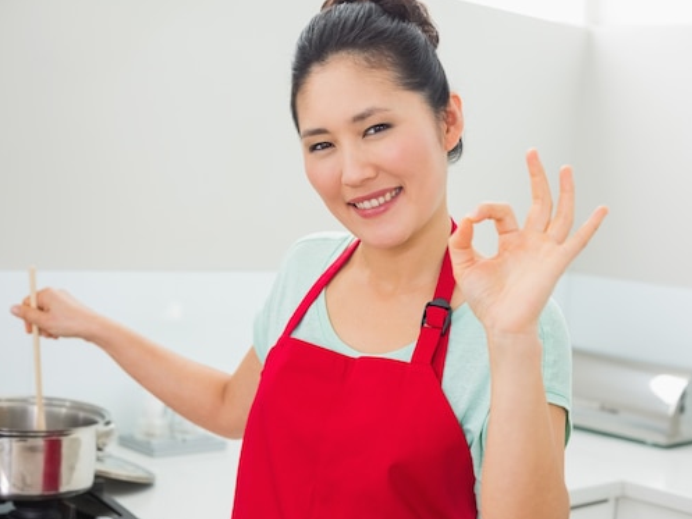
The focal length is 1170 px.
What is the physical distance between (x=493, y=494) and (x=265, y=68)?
1414 millimetres

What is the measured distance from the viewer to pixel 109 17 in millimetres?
2230

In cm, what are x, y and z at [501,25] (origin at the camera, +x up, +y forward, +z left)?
(60, 303, -40)

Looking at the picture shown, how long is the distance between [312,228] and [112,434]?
33.4 inches

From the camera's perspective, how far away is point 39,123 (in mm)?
2164

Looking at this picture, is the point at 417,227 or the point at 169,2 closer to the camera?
the point at 417,227

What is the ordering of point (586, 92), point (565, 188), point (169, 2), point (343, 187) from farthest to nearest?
point (586, 92), point (169, 2), point (343, 187), point (565, 188)

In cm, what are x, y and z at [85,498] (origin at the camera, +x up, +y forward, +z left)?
(-39, 190, 43)

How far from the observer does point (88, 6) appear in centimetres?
220

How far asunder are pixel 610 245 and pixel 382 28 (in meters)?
1.84

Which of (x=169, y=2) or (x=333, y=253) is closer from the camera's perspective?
(x=333, y=253)

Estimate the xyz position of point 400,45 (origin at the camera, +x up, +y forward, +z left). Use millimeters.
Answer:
(283, 1546, -72)

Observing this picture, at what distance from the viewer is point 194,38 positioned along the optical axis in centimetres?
237

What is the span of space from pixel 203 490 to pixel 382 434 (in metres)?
0.68

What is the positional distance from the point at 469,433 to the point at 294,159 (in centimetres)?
124

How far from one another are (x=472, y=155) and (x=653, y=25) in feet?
2.00

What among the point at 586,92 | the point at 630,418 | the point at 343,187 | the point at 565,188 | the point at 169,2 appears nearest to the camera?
the point at 565,188

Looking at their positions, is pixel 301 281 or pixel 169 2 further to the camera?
pixel 169 2

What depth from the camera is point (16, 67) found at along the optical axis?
212 cm

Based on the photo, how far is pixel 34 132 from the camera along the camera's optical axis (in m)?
2.16

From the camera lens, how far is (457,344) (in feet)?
4.94

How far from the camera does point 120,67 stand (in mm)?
2262

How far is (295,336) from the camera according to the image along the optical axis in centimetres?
167
